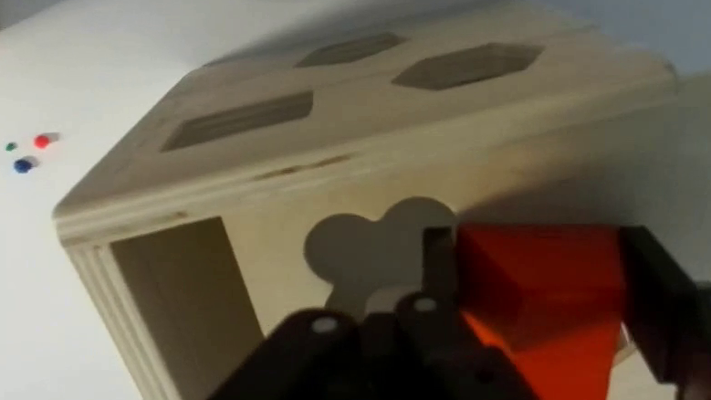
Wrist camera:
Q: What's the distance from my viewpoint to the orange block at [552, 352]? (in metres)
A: Roughly 0.143 metres from the viewpoint.
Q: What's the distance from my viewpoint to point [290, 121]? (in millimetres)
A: Approximately 169 millimetres.
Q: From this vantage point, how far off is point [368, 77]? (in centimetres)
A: 19.1 centimetres or so.
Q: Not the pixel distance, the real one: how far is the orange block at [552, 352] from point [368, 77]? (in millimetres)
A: Close to 93 millimetres.
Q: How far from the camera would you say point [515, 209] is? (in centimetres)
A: I'd estimate 16.0 centimetres.
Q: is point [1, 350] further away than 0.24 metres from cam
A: yep
